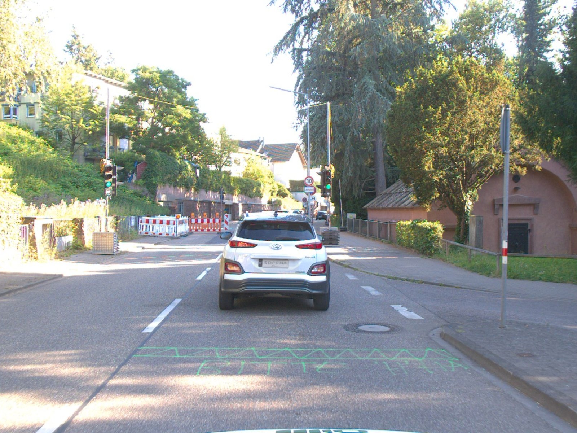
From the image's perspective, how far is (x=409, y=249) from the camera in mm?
22387

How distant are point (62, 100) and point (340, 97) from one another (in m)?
29.3

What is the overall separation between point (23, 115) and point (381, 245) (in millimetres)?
51449

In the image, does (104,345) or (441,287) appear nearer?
(104,345)

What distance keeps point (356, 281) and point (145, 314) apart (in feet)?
20.5

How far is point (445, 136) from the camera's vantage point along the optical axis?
22.4 metres

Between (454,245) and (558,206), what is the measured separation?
7691mm

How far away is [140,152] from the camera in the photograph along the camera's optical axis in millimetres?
56712

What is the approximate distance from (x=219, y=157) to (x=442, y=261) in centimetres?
5822

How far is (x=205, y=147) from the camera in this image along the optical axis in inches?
2781

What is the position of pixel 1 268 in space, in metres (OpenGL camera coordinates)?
(-7.68, -1.32, -15.64)

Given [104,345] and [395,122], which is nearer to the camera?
[104,345]

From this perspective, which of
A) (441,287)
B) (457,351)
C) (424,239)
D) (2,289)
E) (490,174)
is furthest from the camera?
(490,174)

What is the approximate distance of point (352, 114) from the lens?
39.4m

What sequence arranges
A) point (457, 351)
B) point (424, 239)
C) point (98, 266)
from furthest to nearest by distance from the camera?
point (424, 239) > point (98, 266) > point (457, 351)

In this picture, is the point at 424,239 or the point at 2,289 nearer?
the point at 2,289

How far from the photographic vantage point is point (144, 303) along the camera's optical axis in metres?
10.3

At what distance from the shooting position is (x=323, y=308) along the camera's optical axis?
9017 mm

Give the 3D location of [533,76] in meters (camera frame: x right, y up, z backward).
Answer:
(6.52, 3.56, -15.48)

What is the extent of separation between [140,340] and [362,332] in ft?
9.61

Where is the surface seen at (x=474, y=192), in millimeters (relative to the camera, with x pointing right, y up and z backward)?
(7051, 848, -22008)

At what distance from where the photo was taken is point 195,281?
1330 cm

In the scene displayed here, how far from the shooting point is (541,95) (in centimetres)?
1530
